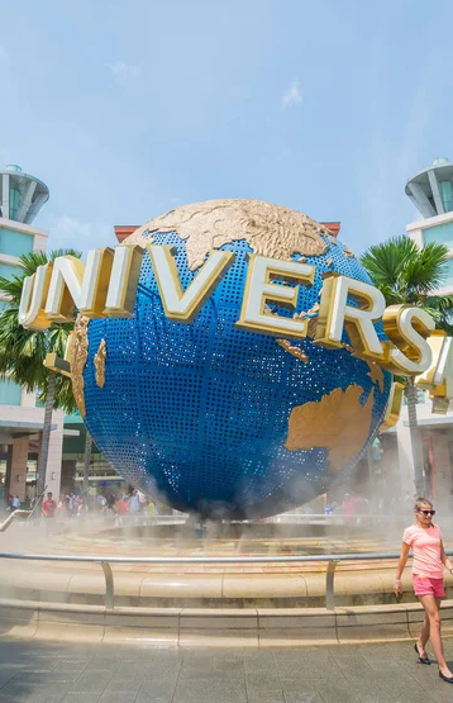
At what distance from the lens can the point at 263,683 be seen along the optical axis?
418 cm

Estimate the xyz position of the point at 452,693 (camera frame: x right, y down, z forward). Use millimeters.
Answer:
(1555, 2351, 3979)

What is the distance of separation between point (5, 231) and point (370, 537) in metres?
32.9

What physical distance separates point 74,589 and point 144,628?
903mm

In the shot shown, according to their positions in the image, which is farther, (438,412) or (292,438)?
(438,412)

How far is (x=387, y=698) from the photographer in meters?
3.89

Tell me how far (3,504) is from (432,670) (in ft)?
90.5

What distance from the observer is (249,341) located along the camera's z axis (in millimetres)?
7482

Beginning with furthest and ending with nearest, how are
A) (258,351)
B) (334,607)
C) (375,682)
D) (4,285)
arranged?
(4,285)
(258,351)
(334,607)
(375,682)

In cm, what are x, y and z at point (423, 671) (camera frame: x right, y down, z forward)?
(150, 244, 440)

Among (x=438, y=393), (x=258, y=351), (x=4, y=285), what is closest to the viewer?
(x=258, y=351)

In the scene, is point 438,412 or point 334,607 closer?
point 334,607

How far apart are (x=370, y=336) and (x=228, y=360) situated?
1.87 m

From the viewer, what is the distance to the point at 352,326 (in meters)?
7.57

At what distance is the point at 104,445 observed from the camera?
8692mm

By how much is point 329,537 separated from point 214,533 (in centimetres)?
177

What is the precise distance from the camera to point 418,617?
17.8 feet

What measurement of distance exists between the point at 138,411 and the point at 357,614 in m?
3.85

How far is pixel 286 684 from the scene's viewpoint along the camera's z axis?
4158 millimetres

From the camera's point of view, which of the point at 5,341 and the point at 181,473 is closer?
the point at 181,473

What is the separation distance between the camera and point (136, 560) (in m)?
5.35

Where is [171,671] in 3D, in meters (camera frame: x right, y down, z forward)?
(-0.42, 2.45, 4.41)

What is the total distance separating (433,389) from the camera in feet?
30.9
